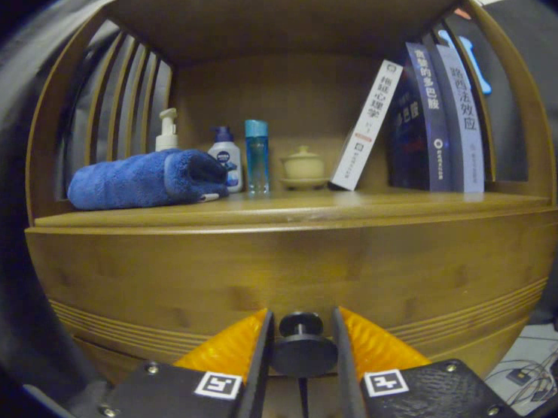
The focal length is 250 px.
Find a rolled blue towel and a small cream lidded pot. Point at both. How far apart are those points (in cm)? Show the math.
Rolled blue towel: at (145, 180), depth ≈ 18.5 cm
Small cream lidded pot: at (302, 167), depth ≈ 37.9 cm
Gap in the image plane ≈ 14.8 cm
Depth gap = 37.9 - 18.5 = 19.4 cm
Distance = √(gap in the image plane² + depth gap²) = √(14.8² + 19.4²) = 24.4 cm
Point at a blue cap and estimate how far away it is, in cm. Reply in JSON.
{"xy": [223, 133], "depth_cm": 39.4}
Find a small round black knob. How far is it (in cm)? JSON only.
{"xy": [301, 347], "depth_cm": 10.8}
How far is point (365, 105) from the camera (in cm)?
30.9
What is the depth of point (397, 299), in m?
0.151
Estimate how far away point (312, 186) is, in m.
0.392
